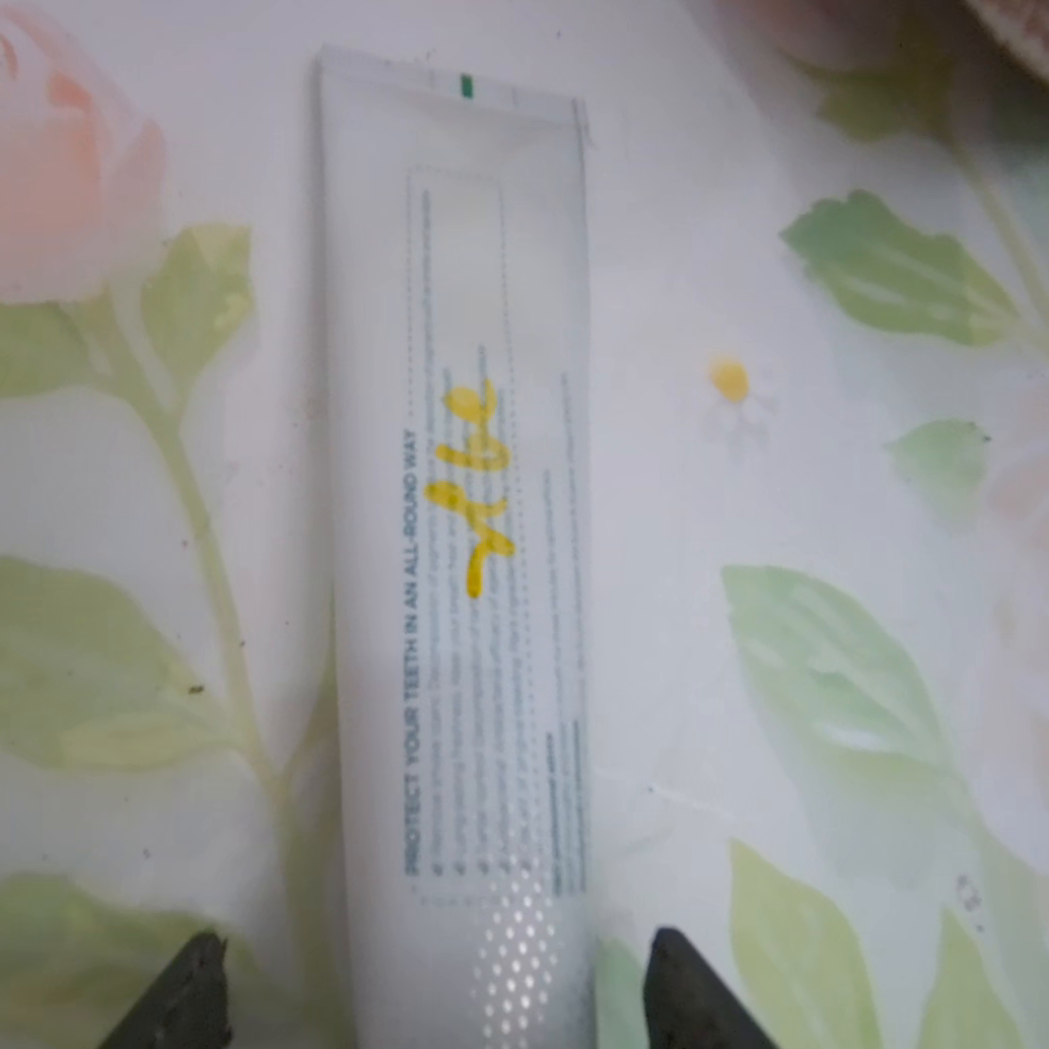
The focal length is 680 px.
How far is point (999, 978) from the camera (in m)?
0.12
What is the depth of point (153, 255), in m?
0.11
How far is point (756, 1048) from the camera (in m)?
0.07
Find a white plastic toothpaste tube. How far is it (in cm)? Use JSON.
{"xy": [455, 175], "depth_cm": 11.4}
